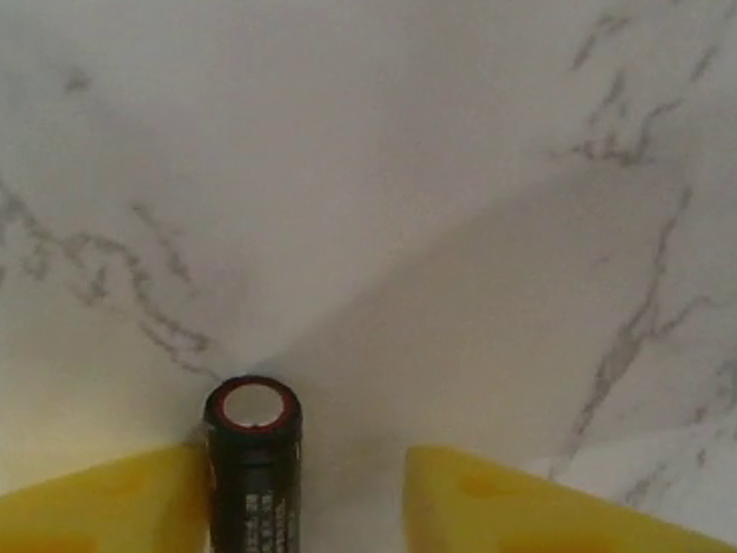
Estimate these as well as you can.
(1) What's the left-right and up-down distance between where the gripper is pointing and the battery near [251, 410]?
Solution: 5 millimetres to the left and 15 millimetres up
